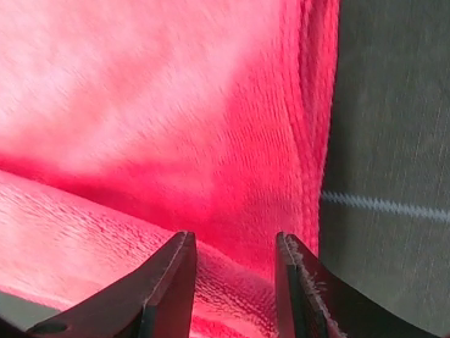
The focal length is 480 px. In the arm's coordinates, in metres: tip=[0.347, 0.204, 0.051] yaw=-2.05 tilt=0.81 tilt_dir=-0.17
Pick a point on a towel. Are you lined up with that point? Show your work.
Towel: pixel (73, 95)
Going straight down, the gripper lands at: (251, 235)
Offset right in the image ≈ -0.068 m
Offset up in the image ≈ 0.049 m
Image right, in the arm's axes = (cos(yaw), sin(yaw)) = (cos(-2.05), sin(-2.05)) = (-0.461, -0.887)
Image up, in the arm's axes = (-sin(yaw), cos(yaw)) = (0.887, -0.461)
Move = offset right * image right + offset up * image up = -0.068 * (-0.461, -0.887) + 0.049 * (0.887, -0.461) = (0.075, 0.038) m
Target = tip + move = (0.347, 0.204) + (0.075, 0.038) = (0.422, 0.242) m
Distance to move = sqrt(0.075^2 + 0.038^2) = 0.084 m
Lined up (within 0.02 m)? 0.084 >= 0.02, so no
